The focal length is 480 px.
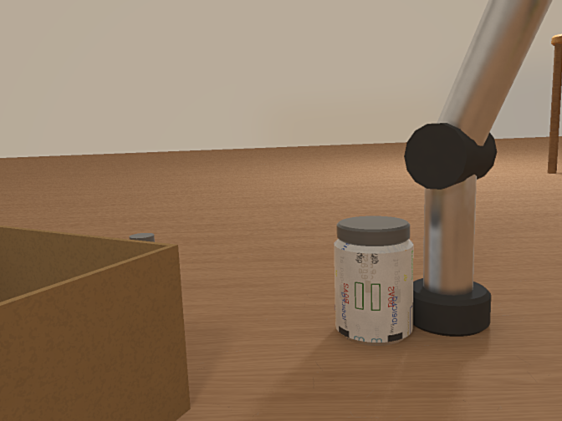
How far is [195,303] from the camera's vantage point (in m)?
0.551

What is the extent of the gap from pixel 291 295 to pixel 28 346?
36.4 cm

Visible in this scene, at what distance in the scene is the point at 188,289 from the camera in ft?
1.974

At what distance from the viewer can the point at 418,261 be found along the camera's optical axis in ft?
2.260

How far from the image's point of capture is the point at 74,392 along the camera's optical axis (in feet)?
0.836

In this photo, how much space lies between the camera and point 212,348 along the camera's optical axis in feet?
1.431

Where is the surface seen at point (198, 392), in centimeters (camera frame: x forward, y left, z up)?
(36.5, 6.2, -13.7)

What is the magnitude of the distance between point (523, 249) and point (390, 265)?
1.366 ft

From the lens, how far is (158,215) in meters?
1.136

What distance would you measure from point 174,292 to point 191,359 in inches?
4.75

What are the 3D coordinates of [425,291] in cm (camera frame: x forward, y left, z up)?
(46.2, -13.7, -7.8)

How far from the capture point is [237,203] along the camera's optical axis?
4.208ft

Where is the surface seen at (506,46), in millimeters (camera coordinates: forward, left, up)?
(386, -178, 130)

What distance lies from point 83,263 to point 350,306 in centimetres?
22.5

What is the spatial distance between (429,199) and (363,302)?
0.116m

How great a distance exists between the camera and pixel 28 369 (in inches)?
9.11

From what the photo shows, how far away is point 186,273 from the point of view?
2.194ft
